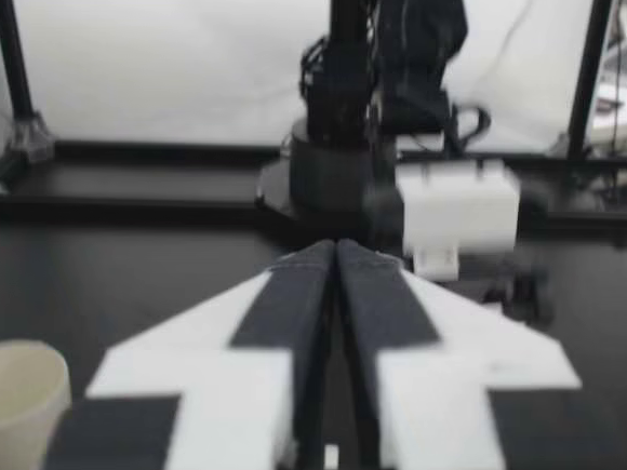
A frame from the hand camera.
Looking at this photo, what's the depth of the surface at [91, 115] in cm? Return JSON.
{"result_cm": 94.9}

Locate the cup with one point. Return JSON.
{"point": [15, 402]}

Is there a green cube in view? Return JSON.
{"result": false}

